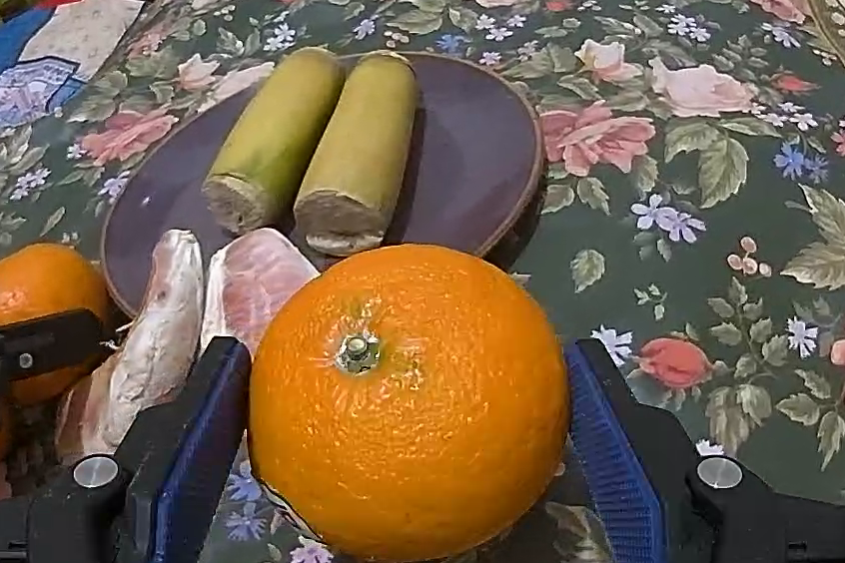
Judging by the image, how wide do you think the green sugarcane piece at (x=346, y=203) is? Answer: 34 millimeters
